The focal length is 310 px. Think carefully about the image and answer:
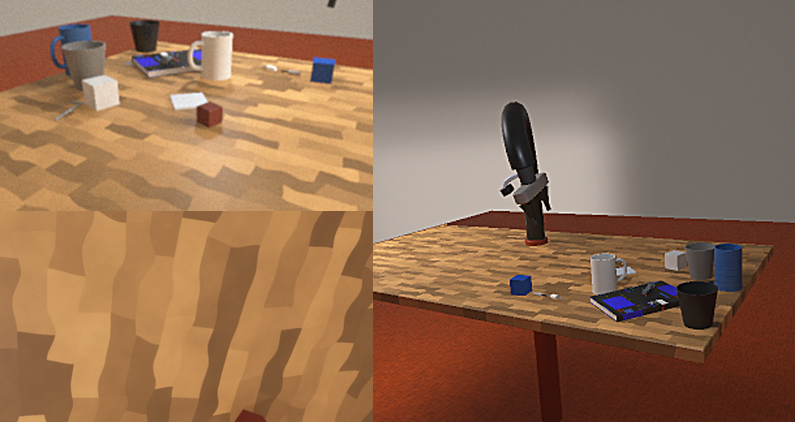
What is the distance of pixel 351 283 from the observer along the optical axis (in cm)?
33.1

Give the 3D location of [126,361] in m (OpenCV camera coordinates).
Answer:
(-0.057, 0.043, 0.290)

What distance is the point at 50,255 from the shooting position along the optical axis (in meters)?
0.237

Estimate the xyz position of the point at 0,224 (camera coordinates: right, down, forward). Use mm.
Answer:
(-134, -66, 220)

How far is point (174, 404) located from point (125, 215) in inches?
7.61

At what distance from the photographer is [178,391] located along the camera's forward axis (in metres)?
0.320

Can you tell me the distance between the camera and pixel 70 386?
0.928 feet

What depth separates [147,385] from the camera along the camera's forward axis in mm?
306

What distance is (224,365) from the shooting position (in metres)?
0.324

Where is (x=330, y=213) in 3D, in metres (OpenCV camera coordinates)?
(0.130, -0.093, 0.293)

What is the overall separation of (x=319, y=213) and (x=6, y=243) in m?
0.264

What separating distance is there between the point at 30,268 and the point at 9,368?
9.2 cm

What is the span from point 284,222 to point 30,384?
0.883ft

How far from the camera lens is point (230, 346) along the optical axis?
31.8 centimetres

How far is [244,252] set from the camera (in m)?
0.283

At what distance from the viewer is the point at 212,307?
0.295 m

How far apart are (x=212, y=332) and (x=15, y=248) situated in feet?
0.602
